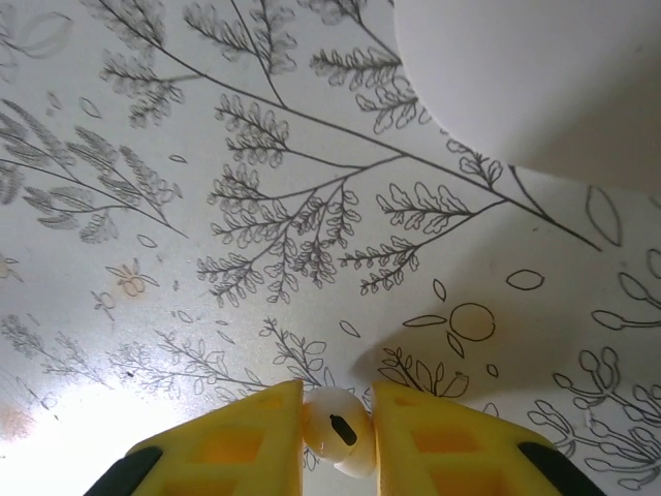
The camera is separated from the spot at (232, 78) by 8.6 cm.
In this photo, of the spot at (404, 140) and the spot at (23, 51), the one closer to the camera is the spot at (404, 140).
From the lens, the spot at (431, 278) is about 8.3 cm away.
Seen from the camera, the spot at (332, 317) lies at a depth of 9.6 cm.
Measured from the camera, the spot at (92, 406) is 15.0 cm away.
